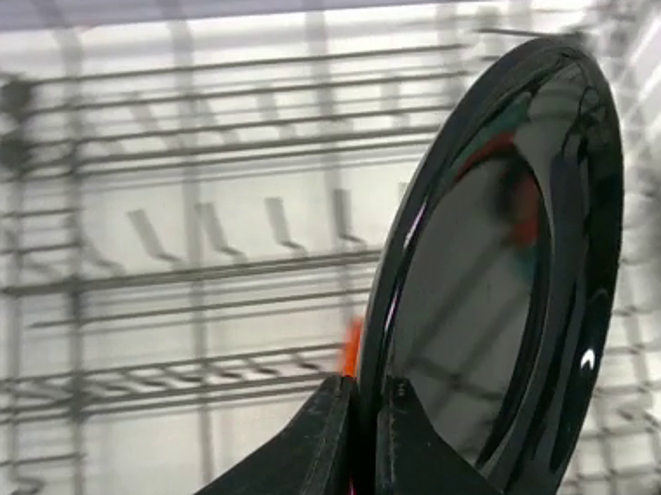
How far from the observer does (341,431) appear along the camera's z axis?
111 millimetres

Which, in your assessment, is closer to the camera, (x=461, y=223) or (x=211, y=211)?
(x=461, y=223)

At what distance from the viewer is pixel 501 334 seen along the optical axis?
0.202 m

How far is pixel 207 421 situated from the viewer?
507 millimetres

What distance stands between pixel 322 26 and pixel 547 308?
1.469 feet

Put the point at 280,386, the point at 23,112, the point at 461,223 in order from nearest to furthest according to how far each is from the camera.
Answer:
the point at 461,223
the point at 280,386
the point at 23,112

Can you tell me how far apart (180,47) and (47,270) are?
21.6 centimetres

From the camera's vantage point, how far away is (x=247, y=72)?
23.44 inches

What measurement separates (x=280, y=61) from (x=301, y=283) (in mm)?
195

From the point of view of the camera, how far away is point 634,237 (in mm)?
534

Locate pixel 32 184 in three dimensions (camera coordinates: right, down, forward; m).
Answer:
(-0.234, -0.048, 0.565)

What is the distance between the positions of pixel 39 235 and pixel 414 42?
34.5 cm

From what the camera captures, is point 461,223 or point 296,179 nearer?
point 461,223

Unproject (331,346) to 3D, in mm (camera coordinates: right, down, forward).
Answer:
(1, 76, 520)

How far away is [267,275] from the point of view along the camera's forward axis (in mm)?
536

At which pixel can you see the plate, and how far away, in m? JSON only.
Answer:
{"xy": [501, 273], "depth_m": 0.197}

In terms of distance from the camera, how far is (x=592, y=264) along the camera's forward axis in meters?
0.228

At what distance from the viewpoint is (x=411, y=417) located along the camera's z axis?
0.365ft
